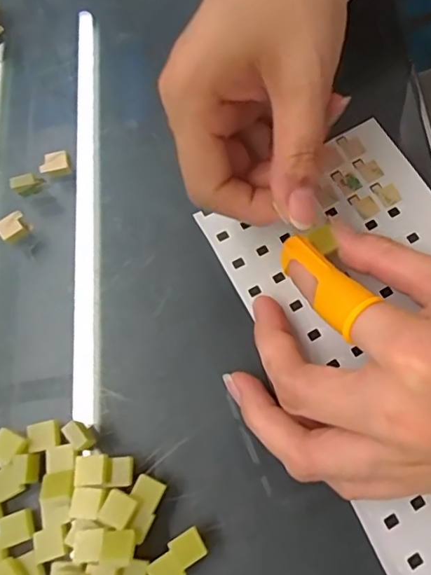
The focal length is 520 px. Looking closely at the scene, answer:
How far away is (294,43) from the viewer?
0.574ft

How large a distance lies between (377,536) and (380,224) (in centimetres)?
12.4

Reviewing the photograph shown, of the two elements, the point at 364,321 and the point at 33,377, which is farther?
the point at 33,377

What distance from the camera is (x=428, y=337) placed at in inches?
6.20

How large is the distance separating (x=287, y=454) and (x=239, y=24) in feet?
0.485

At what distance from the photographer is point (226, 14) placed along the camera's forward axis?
0.584 feet

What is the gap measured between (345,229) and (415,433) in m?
0.084

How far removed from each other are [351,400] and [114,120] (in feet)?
3.316

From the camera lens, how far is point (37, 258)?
3.314 ft

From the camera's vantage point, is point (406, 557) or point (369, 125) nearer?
point (406, 557)

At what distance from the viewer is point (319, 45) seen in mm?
176

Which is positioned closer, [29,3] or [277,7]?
[277,7]

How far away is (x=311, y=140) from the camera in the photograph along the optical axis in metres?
0.186

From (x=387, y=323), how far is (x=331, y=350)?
0.051m

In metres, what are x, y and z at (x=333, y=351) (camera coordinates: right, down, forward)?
(0.049, 0.026, 0.212)

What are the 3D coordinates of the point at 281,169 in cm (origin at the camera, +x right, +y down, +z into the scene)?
(2.5, -4.4, 19.0)

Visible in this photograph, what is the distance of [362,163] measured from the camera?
235 millimetres

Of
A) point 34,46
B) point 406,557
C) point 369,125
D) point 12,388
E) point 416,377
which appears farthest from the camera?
point 34,46

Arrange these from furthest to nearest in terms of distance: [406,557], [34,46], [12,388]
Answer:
[34,46] > [12,388] > [406,557]

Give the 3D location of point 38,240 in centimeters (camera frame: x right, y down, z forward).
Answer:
(-31.9, -9.1, 101.7)

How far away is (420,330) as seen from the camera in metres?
0.160

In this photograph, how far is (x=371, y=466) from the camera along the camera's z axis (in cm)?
17.2
